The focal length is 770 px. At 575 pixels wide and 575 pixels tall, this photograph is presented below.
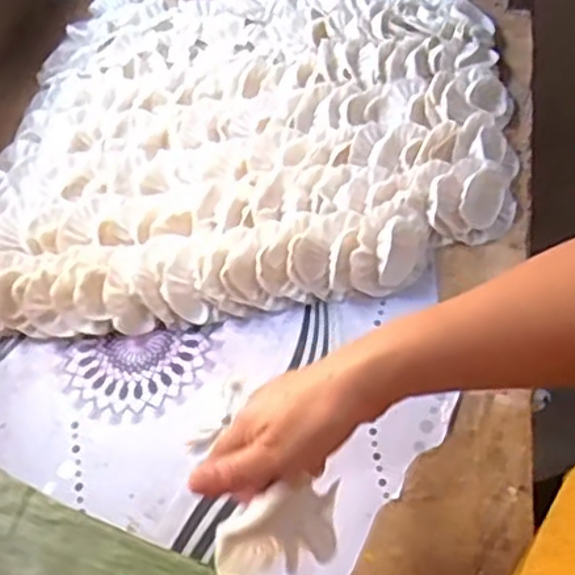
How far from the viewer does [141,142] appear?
0.70 m

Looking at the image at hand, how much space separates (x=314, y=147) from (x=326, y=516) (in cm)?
31.9

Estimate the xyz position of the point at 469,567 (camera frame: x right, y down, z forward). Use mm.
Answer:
(124, 188, 536)

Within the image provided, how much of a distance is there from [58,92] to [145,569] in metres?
0.44

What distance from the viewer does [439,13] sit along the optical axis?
0.74 meters

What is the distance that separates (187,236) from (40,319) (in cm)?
13.0

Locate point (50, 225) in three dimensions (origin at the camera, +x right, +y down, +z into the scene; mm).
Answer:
(-194, -53, 666)

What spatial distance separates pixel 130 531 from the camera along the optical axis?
576 millimetres

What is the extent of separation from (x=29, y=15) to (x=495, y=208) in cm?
54.9

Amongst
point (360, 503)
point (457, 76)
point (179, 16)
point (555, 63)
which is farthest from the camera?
point (555, 63)

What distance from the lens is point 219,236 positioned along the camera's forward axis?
0.64 m

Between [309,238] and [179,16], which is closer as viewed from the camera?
[309,238]

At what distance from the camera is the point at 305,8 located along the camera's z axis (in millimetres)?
764

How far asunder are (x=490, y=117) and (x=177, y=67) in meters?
0.32

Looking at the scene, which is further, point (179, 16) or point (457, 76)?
point (179, 16)

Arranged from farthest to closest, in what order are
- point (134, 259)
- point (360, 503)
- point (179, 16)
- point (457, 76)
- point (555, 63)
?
point (555, 63), point (179, 16), point (457, 76), point (134, 259), point (360, 503)

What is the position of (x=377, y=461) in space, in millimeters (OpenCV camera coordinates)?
(67, 126, 578)

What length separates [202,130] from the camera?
0.71 meters

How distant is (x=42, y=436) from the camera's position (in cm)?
62.0

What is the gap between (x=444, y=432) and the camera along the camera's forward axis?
0.58m

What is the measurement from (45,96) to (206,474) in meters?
0.46

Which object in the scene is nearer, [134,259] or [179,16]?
[134,259]

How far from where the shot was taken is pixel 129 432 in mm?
614
